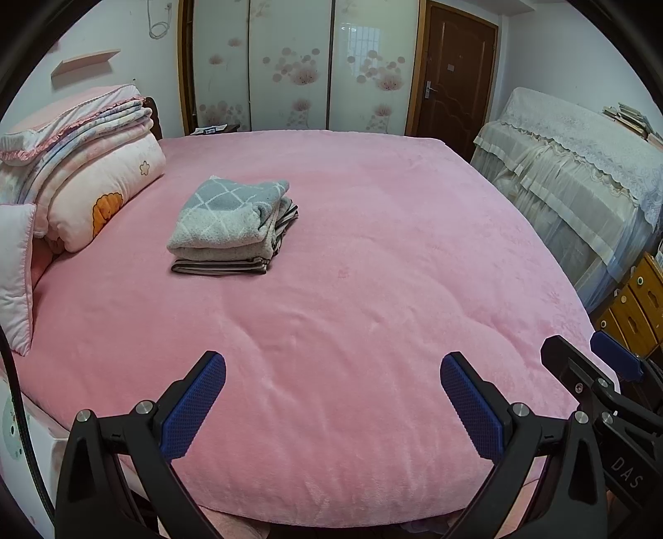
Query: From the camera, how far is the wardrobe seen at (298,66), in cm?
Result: 160.2 centimeters.
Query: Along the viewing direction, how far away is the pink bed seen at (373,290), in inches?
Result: 18.4 inches.
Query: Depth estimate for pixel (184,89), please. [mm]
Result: 1636 millimeters.
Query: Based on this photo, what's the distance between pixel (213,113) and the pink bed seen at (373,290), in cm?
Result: 250.1 centimeters.
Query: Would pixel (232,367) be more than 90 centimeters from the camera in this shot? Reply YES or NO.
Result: NO.
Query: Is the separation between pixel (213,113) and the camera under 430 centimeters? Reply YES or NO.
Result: YES.
